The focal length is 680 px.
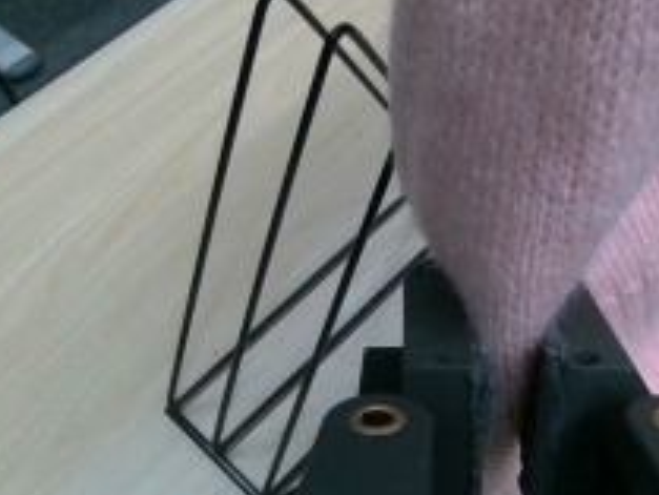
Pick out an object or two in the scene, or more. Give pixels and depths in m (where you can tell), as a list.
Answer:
- wire rack (294, 222)
- pink cloth (638, 127): 0.074 m

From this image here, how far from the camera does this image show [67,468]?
0.315 metres

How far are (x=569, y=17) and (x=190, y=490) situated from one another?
0.925 feet

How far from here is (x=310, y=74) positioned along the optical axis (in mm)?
433

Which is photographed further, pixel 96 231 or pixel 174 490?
pixel 96 231

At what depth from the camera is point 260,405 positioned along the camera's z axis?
1.059 feet

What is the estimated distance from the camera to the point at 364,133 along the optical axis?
40.5 cm

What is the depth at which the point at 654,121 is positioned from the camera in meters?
0.074

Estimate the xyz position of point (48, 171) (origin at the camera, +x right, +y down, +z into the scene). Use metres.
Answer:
(-0.153, -0.042, 0.403)

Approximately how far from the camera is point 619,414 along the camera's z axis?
0.077 m

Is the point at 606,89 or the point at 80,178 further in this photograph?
the point at 80,178

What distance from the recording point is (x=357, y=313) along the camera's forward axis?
34.0 cm

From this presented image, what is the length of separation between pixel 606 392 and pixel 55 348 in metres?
0.316

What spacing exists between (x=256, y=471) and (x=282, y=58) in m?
0.256

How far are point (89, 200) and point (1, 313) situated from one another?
0.074 metres

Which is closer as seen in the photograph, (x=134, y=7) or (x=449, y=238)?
(x=449, y=238)

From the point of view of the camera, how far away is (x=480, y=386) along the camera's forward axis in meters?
0.086

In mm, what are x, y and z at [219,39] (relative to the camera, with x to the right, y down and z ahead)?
(-68, -132, 451)
